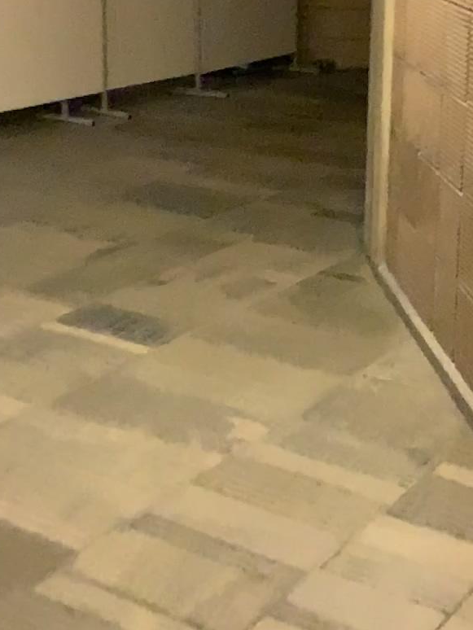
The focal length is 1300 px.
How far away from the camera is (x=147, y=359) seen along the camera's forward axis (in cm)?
393

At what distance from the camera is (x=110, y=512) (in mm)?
3047

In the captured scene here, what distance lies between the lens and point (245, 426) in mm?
3486

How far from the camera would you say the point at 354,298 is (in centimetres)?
447

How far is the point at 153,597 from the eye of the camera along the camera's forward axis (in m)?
2.72

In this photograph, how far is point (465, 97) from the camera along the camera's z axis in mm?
3383

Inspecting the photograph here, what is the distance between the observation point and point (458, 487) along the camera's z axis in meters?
3.16
